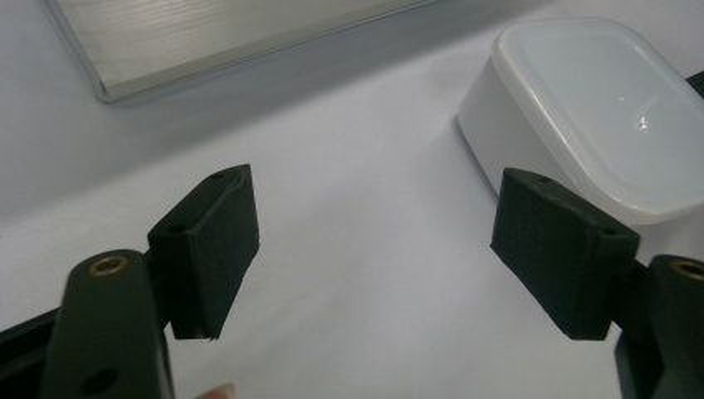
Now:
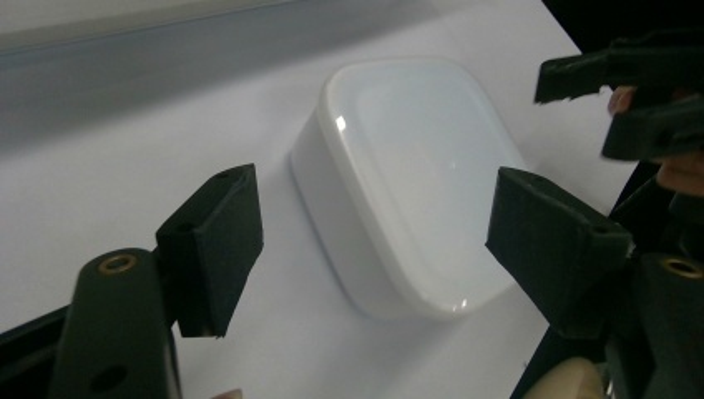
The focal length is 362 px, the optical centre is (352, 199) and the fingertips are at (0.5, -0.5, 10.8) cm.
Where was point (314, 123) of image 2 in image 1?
[488, 71]
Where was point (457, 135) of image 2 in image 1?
[621, 74]
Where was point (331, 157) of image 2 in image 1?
[506, 94]
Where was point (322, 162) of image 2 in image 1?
[496, 104]
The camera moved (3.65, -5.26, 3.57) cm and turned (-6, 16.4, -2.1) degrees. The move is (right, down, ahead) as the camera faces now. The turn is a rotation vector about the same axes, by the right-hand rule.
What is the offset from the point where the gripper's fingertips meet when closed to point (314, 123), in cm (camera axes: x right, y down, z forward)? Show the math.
Match in image 1: (488, 71)
Lens distortion: small
Corrected for the turn = (488, 71) rotated by (6, -16.4, 2.1) degrees = (387, 40)
Parallax in y = 40 - 123 = -83 px
Pixels from centre = 40 - 199 = -159 px
Depth = (focal length * move down - pixels from centre * move ahead) / parallax = (362 * (-5.26) - (-159) * 3.57) / (-83) = (-1904.12 - (-567.63)) / (-83) = -1336.49 / (-83) = 16.1 cm
Right of the camera = (x - centre x) * depth / focal length = (314 - 352) * 16.1 / 362 = -1.7 cm
Down from the camera = (y - centre y) * depth / focal length = (123 - 199) * 16.1 / 362 = -3.4 cm
From the fingertips = (right, down, depth) - fingertips = (-1.7, -3.4, 16.1) - (0.5, -0.5, 10.8) = (-2.2, -2.9, 5.3) cm
Is that point where the fingertips would close? no
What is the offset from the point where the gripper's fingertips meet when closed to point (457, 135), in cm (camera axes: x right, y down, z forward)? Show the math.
Match in image 1: (621, 74)
Lens distortion: small
Corrected for the turn = (621, 74) rotated by (6, -16.4, 2.1) degrees = (496, 60)
Parallax in y = 60 - 135 = -75 px
Pixels from centre = 60 - 199 = -139 px
Depth = (focal length * move down - pixels from centre * move ahead) / parallax = (362 * (-5.26) - (-139) * 3.57) / (-75) = (-1904.12 - (-496.23)) / (-75) = -1407.89 / (-75) = 18.8 cm
Right of the camera = (x - centre x) * depth / focal length = (457 - 352) * 18.8 / 362 = 5.5 cm
Down from the camera = (y - centre y) * depth / focal length = (135 - 199) * 18.8 / 362 = -3.3 cm
From the fingertips = (right, down, depth) - fingertips = (5.5, -3.3, 18.8) - (0.5, -0.5, 10.8) = (5.0, -2.8, 8.0) cm
Is that point where the fingertips would close? no
